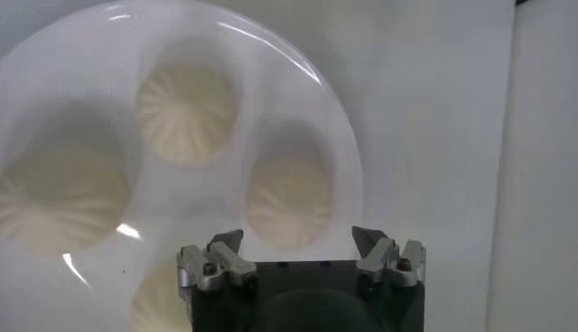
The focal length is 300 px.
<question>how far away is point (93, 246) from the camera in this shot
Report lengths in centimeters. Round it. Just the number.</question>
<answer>24</answer>
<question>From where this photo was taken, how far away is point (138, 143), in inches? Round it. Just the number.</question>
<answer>10</answer>
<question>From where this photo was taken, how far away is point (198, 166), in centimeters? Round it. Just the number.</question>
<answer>27</answer>
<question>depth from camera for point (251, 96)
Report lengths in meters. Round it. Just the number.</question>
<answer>0.27</answer>
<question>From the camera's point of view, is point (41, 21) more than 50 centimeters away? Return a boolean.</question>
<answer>false</answer>
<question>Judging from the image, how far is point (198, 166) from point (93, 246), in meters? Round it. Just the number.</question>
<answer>0.11</answer>
